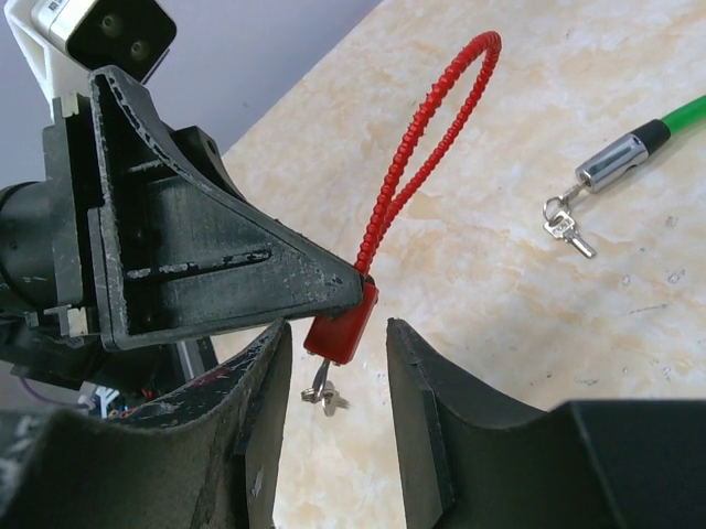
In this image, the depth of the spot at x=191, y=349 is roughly 0.450m.
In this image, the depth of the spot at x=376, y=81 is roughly 0.499m.
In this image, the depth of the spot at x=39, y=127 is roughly 0.545m.
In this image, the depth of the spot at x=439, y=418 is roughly 0.071m.
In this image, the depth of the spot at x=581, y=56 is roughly 0.363m.
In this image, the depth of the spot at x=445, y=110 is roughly 0.417m.
